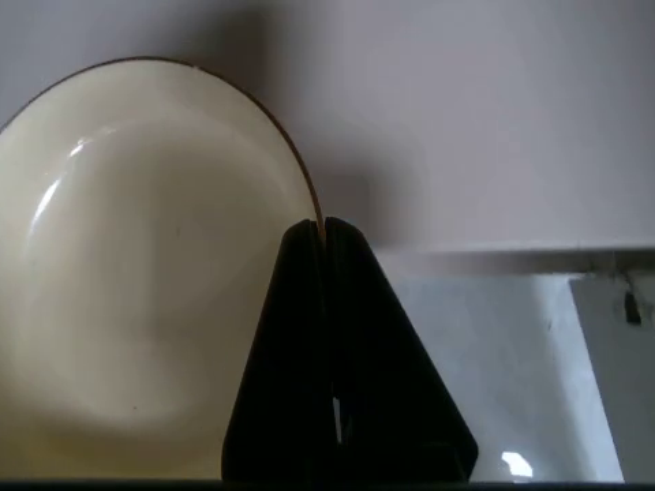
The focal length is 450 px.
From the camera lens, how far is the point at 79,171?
6.95 inches

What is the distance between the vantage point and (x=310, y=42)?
238 mm

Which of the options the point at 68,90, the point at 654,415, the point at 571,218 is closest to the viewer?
the point at 68,90

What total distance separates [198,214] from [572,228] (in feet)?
0.561

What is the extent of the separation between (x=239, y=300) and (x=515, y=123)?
15.6cm

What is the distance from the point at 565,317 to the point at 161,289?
1.842 feet

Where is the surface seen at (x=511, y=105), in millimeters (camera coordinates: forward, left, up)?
(223, -87, 67)

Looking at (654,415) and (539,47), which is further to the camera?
(654,415)

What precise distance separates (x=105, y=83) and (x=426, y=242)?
6.23 inches

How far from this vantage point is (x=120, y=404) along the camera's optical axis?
167 mm

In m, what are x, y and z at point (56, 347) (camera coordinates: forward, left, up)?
(0.169, 0.108, -0.041)

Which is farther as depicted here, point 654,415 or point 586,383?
point 586,383

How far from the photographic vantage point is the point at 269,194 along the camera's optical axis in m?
0.168

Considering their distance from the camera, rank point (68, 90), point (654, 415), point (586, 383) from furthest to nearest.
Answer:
point (586, 383)
point (654, 415)
point (68, 90)

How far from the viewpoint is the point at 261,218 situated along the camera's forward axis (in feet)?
0.556

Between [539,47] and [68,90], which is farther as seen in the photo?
[539,47]

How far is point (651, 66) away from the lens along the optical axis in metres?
0.221

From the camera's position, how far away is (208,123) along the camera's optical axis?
170 mm

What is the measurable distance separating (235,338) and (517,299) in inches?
20.41

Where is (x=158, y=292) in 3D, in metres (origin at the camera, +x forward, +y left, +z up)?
(0.175, 0.068, -0.019)

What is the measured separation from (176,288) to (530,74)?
0.192 metres

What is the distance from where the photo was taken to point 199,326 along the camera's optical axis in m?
0.173

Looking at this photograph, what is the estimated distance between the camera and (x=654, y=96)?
21.9 centimetres
